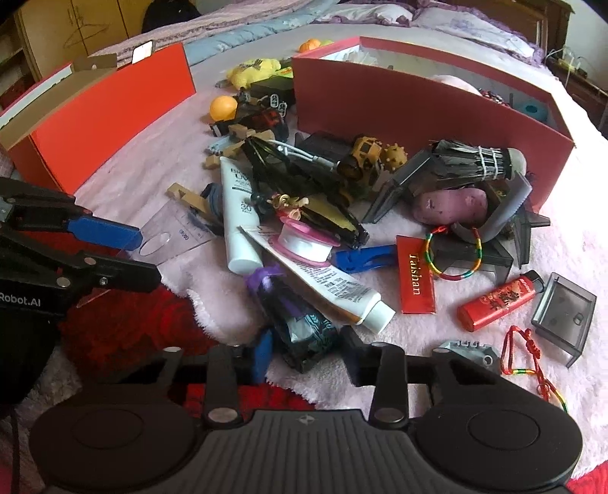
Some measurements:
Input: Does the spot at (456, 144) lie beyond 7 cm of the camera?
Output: Yes
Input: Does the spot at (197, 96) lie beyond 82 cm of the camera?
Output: No
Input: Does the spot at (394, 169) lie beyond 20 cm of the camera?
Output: No
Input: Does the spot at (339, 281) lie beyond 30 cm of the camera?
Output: No
